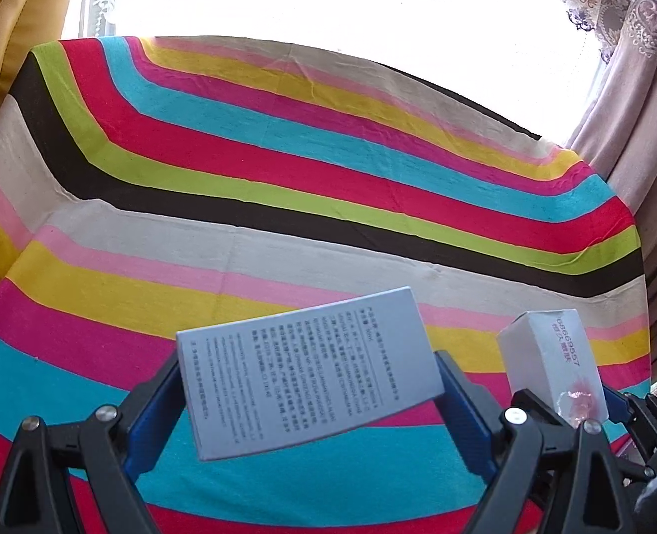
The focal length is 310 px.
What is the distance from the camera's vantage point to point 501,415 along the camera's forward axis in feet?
0.23

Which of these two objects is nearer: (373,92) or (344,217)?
(344,217)

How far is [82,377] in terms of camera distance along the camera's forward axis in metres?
0.14

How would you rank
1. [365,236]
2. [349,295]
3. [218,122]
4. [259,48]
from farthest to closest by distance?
[259,48] > [218,122] > [365,236] > [349,295]

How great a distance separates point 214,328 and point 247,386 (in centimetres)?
2.1

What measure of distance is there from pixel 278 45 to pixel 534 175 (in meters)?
0.54

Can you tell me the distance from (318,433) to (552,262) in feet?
1.65

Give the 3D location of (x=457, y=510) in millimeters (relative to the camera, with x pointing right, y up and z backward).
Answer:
(85, -154, -136)

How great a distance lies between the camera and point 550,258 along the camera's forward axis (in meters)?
0.41

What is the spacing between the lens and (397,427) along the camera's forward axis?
0.17 meters

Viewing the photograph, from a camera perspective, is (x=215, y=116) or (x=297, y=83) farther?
(x=297, y=83)

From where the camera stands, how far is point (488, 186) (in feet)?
1.53

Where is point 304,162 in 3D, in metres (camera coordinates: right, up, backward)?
(-0.030, 0.134, -0.378)

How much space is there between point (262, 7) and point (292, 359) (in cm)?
53.7

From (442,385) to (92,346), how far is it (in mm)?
201

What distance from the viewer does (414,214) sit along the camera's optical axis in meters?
0.38

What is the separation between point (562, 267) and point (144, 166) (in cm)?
62.4

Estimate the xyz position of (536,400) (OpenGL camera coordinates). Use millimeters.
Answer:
(116, -73, -130)

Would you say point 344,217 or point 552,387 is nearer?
point 552,387

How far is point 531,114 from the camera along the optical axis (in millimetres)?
509

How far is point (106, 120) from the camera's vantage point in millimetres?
254

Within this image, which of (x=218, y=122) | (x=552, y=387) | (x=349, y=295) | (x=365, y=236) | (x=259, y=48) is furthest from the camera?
(x=259, y=48)

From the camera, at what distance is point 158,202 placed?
26.9 cm
